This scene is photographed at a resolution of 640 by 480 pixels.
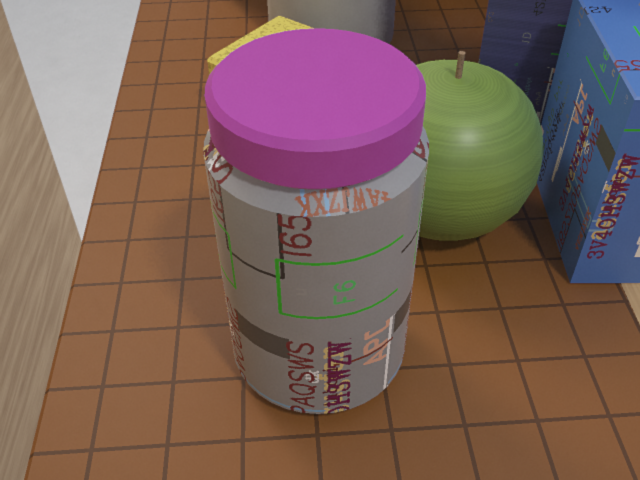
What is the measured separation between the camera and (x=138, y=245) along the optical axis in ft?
1.00

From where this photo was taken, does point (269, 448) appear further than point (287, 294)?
Yes

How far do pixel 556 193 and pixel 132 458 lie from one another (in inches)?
7.81

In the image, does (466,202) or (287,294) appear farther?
(466,202)

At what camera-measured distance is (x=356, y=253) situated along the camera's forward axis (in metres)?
0.19

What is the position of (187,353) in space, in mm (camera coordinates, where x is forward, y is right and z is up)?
(263, -49, -42)

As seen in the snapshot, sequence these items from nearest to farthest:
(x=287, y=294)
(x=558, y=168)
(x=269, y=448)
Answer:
1. (x=287, y=294)
2. (x=269, y=448)
3. (x=558, y=168)

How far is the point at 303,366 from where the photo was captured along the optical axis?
220mm

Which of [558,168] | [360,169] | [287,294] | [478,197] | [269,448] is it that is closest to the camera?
[360,169]

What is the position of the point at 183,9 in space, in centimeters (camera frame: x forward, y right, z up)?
(46.0, -8.8, 14.9)

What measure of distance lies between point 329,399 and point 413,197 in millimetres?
79

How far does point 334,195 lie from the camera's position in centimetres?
17.6

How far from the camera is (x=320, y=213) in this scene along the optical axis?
0.18m

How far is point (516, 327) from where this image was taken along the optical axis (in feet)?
0.89

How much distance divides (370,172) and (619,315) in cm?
15.2

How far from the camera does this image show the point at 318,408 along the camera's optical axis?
235 mm

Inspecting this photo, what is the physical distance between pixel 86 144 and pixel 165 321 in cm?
171.4

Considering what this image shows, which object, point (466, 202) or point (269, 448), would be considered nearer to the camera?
point (269, 448)

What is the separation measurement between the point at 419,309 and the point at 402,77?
0.12m

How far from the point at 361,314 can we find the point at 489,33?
16.7cm

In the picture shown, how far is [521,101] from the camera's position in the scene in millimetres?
270

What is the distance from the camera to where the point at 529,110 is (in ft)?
0.89

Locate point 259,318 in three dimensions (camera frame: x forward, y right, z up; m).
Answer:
(0.211, -0.018, -0.023)
